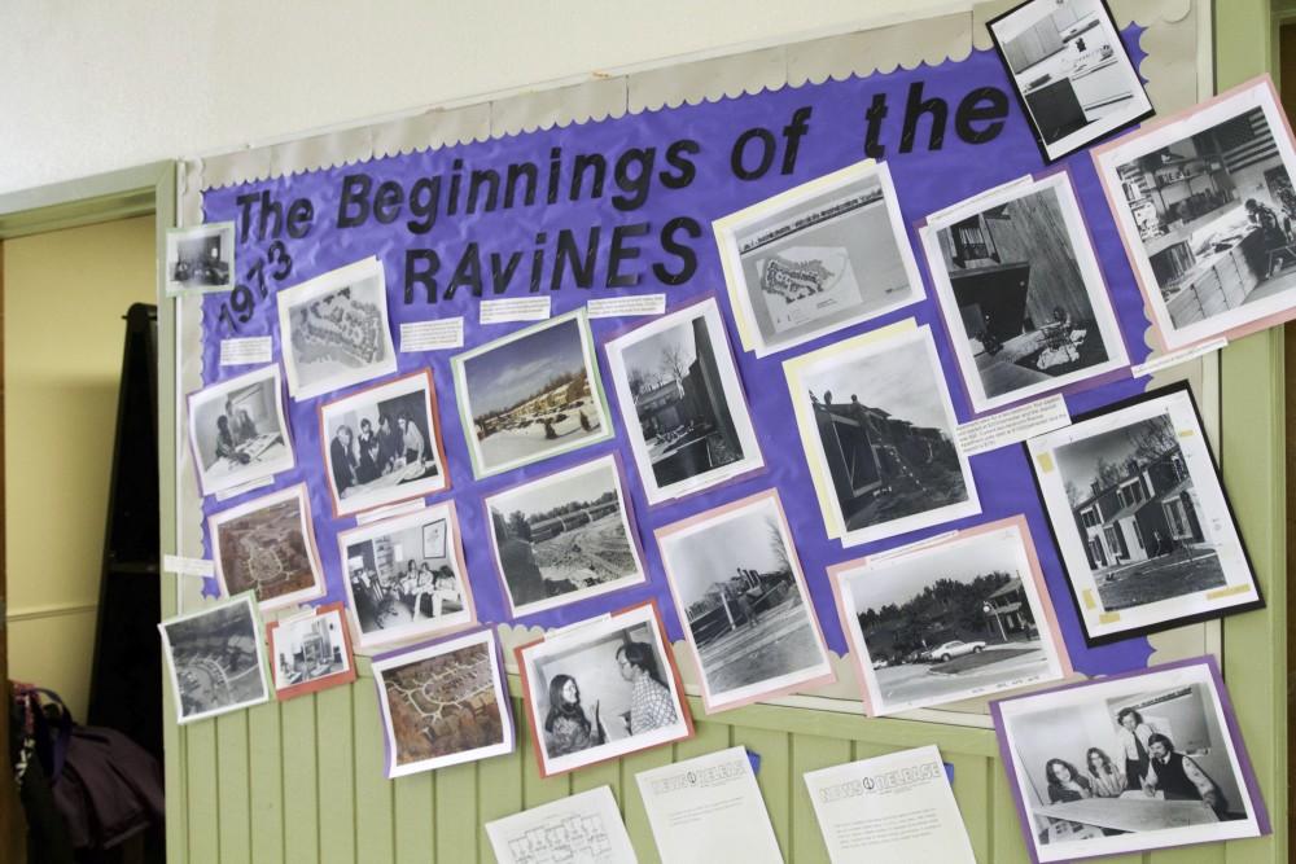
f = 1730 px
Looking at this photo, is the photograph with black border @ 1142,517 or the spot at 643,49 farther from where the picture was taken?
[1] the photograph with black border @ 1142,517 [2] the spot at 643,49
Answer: 2
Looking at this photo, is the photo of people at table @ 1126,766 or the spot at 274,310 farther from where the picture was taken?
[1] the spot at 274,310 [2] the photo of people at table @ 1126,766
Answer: 1
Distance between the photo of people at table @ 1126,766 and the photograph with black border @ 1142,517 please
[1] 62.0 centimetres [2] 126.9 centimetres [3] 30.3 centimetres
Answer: 3
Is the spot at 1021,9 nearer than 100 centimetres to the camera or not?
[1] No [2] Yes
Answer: 1
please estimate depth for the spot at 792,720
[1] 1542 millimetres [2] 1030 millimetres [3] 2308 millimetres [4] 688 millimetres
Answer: 3
